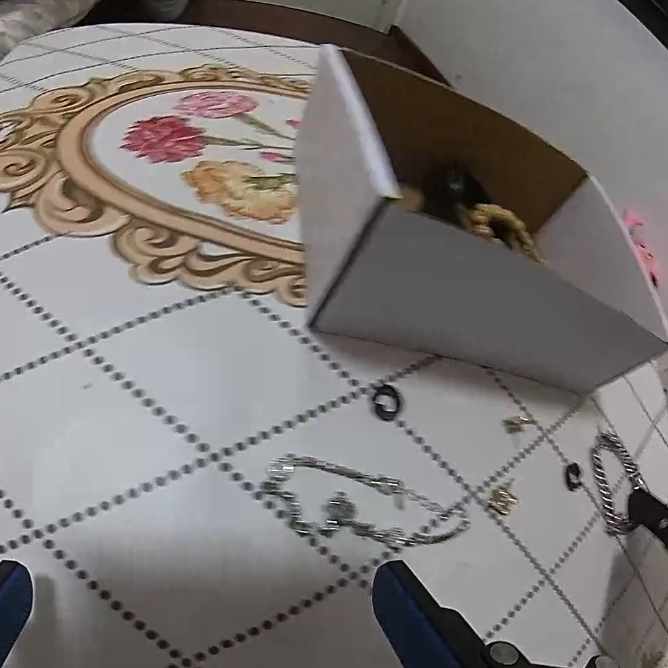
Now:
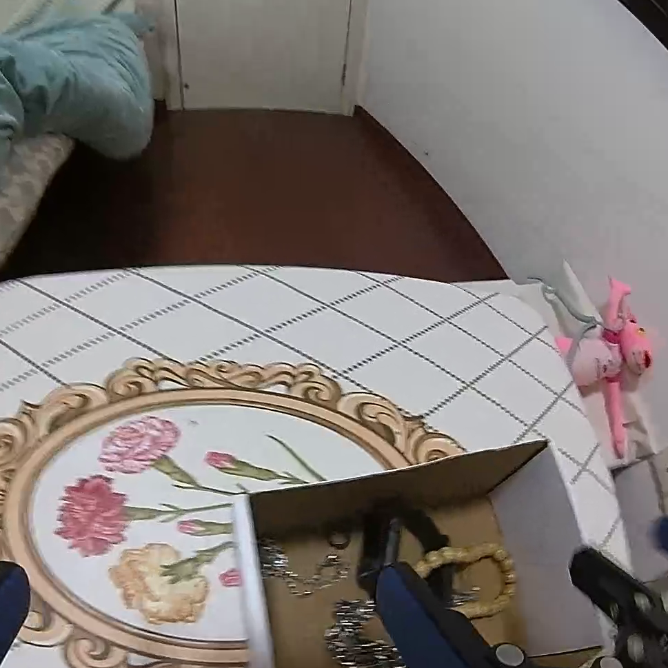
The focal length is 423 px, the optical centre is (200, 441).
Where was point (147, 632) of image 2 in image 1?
[226, 224]
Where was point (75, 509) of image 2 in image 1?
[145, 133]
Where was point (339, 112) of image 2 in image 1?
[375, 27]
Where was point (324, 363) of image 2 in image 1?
hidden
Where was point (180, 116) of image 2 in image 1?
[213, 2]
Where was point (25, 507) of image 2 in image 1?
[85, 133]
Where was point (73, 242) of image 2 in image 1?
hidden
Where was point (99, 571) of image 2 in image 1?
[170, 173]
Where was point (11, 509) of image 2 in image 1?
[67, 136]
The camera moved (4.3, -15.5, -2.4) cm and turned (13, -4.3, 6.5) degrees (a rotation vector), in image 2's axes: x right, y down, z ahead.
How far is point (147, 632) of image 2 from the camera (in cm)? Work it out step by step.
In image 1: (226, 224)
Lens distortion: too large to triangulate
Depth by eye ≈ 20.5 cm
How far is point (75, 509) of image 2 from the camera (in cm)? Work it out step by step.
In image 1: (145, 133)
Lens distortion: too large to triangulate
Depth by eye ≈ 23.9 cm
